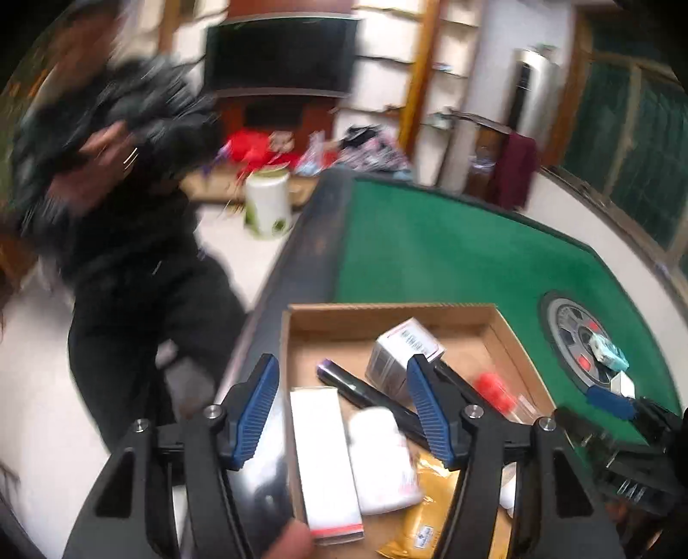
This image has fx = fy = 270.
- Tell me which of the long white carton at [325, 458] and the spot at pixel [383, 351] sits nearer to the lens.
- The long white carton at [325, 458]
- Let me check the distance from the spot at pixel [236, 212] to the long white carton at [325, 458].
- 205.3 cm
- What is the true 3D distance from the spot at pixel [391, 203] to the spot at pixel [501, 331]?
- 32.3 cm
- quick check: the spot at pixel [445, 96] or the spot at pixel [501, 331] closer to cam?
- The spot at pixel [501, 331]
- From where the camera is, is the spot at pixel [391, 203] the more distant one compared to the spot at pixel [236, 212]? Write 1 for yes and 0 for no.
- 0
